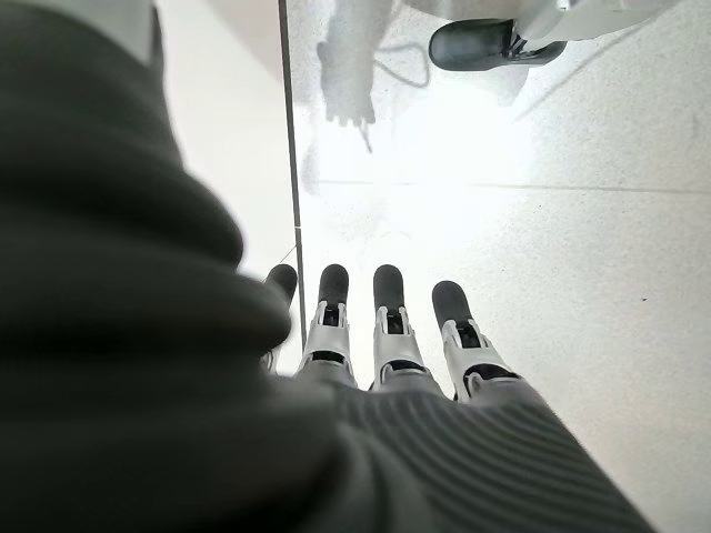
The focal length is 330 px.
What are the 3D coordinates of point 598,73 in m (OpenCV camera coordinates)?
(0.395, -0.285, 0.477)

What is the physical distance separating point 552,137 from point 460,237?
0.21 metres

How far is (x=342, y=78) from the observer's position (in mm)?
562

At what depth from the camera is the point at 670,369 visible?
0.59 m

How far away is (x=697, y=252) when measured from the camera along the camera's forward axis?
1.707ft

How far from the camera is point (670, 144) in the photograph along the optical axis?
48.1cm

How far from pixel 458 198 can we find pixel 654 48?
0.32m

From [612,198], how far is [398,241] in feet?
1.13

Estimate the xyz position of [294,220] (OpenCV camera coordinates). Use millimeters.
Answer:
(-62, -91, 617)

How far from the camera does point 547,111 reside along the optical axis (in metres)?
0.51

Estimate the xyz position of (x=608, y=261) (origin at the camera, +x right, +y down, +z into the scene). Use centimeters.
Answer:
(47.9, -1.2, 56.3)

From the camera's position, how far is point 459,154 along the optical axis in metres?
0.57

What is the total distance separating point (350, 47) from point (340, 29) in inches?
1.20

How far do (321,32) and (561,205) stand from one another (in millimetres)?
491

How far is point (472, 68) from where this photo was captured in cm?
49.8

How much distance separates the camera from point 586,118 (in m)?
0.50

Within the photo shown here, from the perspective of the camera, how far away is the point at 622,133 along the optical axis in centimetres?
49.4

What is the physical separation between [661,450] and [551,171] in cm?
62.5
